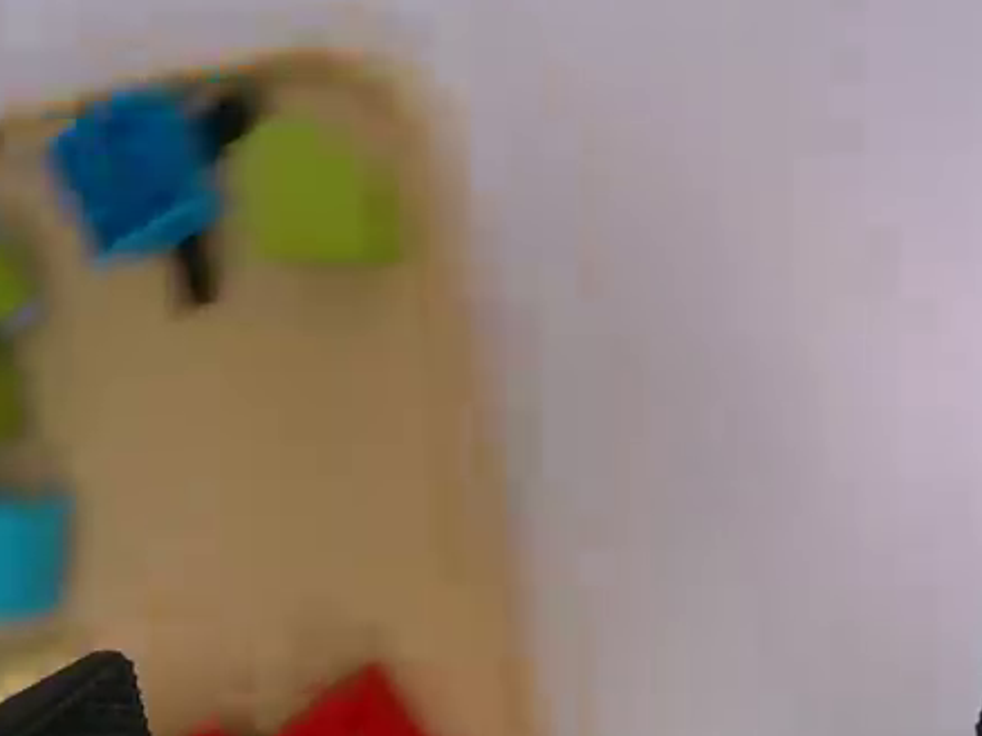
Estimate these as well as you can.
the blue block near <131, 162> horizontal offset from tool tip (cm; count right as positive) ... -10.4
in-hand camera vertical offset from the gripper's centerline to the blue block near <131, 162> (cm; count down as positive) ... -2.7
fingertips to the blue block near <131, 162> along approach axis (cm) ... 14.1
